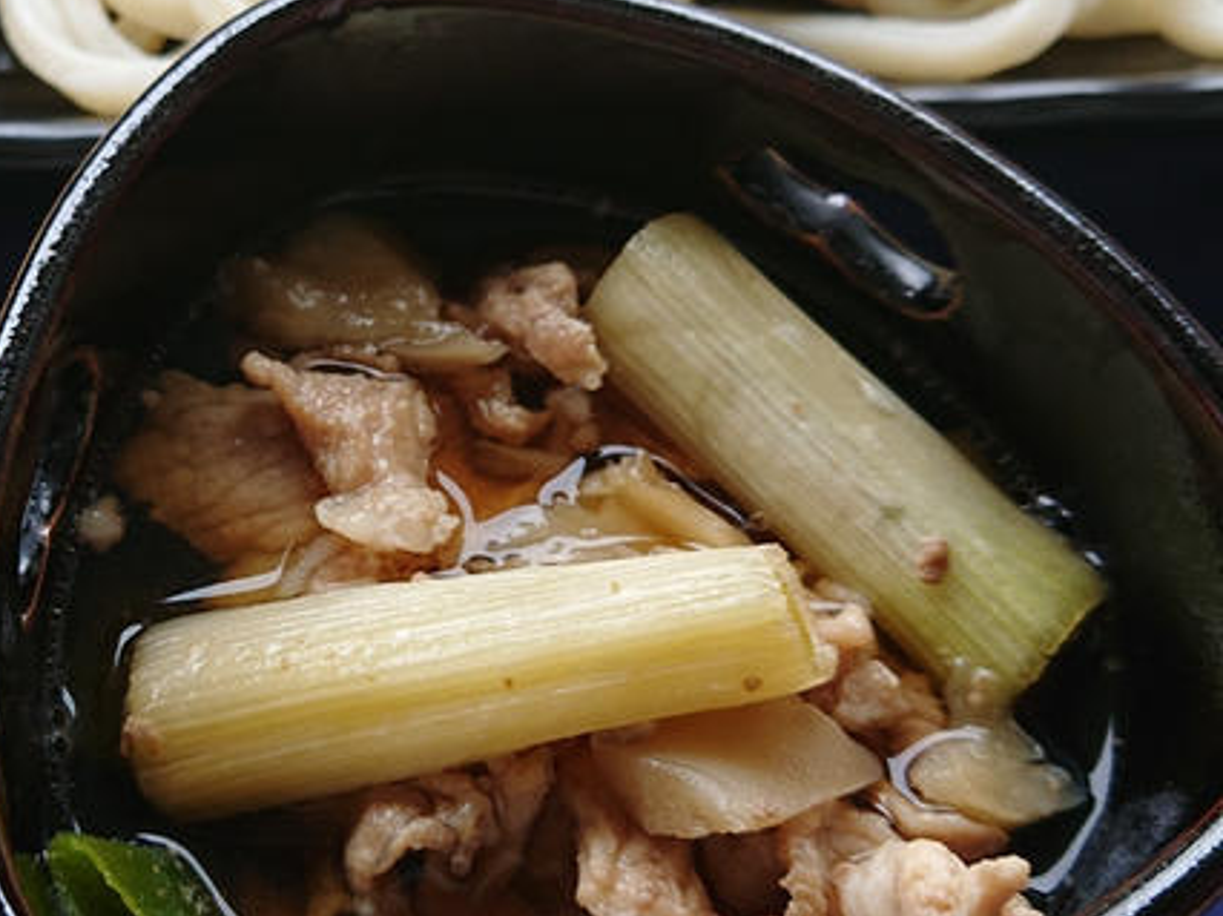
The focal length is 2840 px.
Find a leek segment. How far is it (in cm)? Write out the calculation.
Position in the image: (452, 670)
Opposite edges: (124, 727), (808, 613)
Span in the image = √((808 - 124)² + (727 - 613)²) = 693 px
Physical span ≈ 5.3 cm
Distance from the camera = focal length × physical span / span in the image = 2840 × 5.3 / 693 = 21.7 cm
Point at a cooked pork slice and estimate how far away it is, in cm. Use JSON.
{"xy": [655, 914], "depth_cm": 21.2}
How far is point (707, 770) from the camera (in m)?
0.21
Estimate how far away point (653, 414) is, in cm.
24.3
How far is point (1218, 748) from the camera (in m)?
0.21
